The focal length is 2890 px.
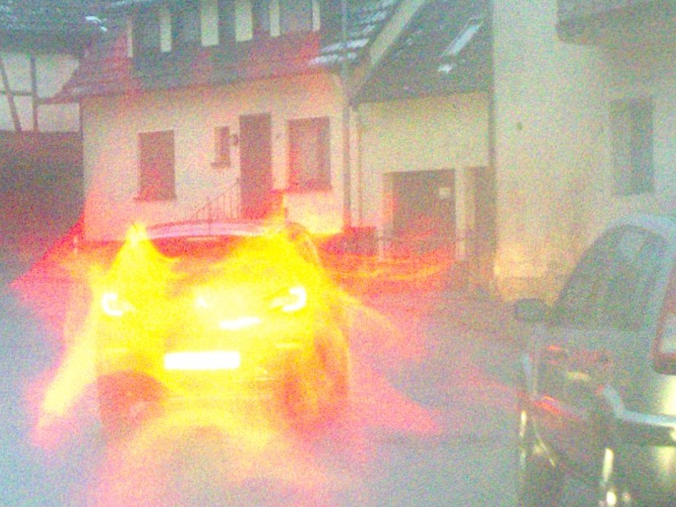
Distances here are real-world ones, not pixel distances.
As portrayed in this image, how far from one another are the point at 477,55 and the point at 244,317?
1256 inches

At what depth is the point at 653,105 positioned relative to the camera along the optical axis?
37532 millimetres

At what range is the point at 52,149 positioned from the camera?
63.2 m

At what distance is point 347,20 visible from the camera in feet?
180

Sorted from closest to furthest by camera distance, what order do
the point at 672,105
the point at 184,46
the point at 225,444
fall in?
the point at 225,444, the point at 672,105, the point at 184,46

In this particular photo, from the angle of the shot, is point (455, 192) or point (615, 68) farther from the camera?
point (455, 192)

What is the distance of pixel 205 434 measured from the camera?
1974cm

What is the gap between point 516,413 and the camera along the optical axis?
1507 cm

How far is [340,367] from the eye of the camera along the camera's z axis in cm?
1961

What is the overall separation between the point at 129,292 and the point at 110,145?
42671 millimetres

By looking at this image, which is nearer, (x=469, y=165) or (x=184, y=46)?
(x=469, y=165)

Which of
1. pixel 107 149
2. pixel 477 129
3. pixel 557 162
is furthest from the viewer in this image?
pixel 107 149

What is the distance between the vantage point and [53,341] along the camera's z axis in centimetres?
1983

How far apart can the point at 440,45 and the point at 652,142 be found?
48.9ft

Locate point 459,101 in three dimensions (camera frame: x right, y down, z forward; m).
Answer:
(2.15, -2.67, 51.49)

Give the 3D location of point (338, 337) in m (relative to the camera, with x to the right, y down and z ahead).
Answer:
(0.00, 0.57, 19.70)

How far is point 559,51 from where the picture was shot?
39.8 metres

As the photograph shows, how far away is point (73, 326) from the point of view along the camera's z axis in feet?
64.9

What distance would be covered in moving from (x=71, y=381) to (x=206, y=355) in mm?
942

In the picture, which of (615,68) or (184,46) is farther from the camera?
(184,46)

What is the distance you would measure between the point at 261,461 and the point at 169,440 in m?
0.65

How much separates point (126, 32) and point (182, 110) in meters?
5.21

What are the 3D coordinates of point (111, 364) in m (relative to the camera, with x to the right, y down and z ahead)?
(-1.55, 0.76, 19.82)
